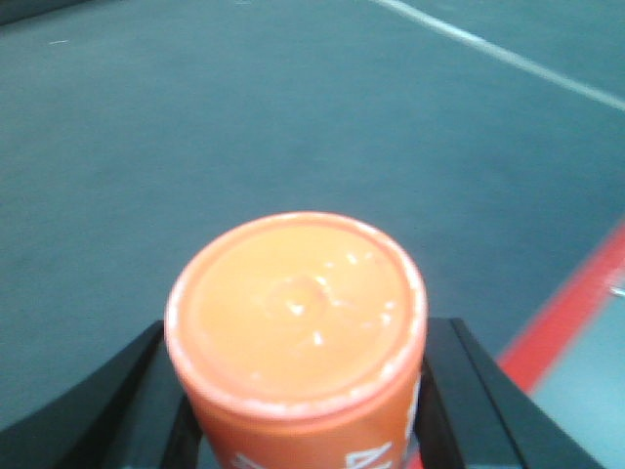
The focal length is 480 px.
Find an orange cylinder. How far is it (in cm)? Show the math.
Pixel: (296, 307)
Edge pixels: (165, 340), (425, 340)
Size in pixels = 425 - 165 = 260 px
Physical size: about 4.7 cm
Distance = focal length * physical size / size in pixels = 480 * 4.7 / 260 = 8.7 cm
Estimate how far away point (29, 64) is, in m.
0.744
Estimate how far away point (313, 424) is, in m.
0.078
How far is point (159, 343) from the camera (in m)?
0.103
